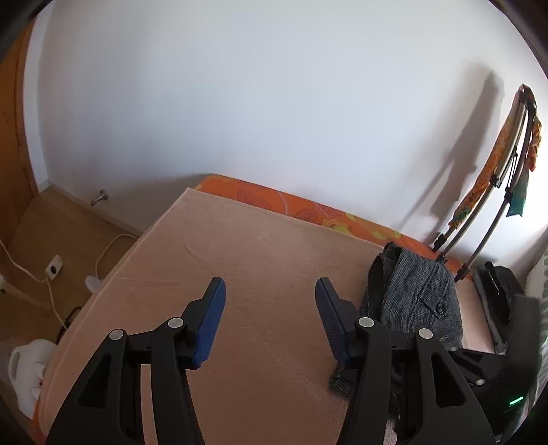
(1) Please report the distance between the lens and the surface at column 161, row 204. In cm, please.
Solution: 57.6cm, roughly.
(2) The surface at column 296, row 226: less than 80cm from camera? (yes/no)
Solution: yes
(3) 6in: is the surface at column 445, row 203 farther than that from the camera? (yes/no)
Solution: yes
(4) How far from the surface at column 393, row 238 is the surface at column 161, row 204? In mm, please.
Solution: Around 635mm.
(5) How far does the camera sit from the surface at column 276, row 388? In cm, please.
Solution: 16.6cm.
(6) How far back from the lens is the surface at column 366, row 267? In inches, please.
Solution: The camera is 12.9in from the surface at column 366, row 267.
